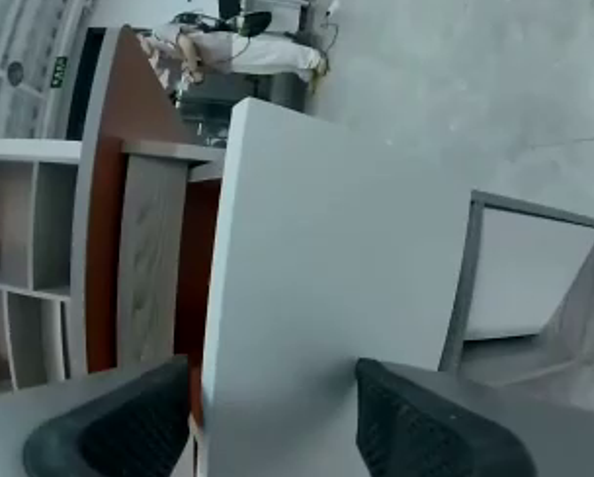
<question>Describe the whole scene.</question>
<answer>Two dark gripper fingers reach in from the bottom of the photo, on either side of a large pale flat panel. Shelving and reddish-brown panels stand on the left, and a grey-framed piece sits on the right. A person in light clothing is in the background, on a pale grey floor.</answer>
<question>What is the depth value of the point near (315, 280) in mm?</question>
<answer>Around 89 mm.</answer>
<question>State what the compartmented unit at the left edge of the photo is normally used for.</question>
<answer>It is normally used for storing or displaying things.</answer>
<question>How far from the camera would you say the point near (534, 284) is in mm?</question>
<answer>Around 331 mm.</answer>
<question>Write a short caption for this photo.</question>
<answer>Gripper at a pale panel among furniture</answer>
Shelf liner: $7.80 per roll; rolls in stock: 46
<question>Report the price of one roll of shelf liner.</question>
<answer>One roll of shelf liner costs $7.80.</answer>
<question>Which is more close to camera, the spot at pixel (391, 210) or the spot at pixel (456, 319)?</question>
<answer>The spot at pixel (391, 210).</answer>
